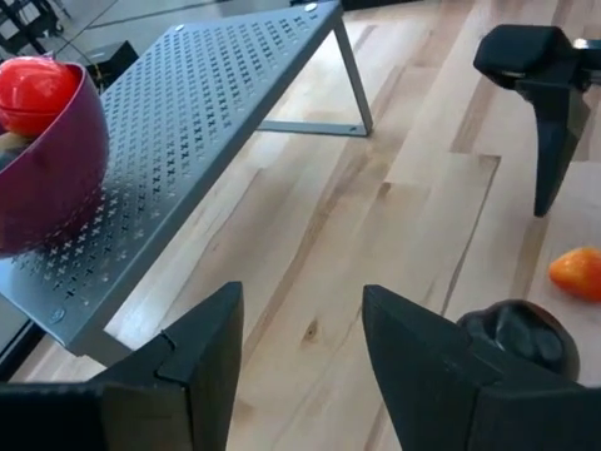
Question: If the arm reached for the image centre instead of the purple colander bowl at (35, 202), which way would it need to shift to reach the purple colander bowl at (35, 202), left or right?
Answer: Left

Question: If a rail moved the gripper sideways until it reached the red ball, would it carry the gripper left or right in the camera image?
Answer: Left

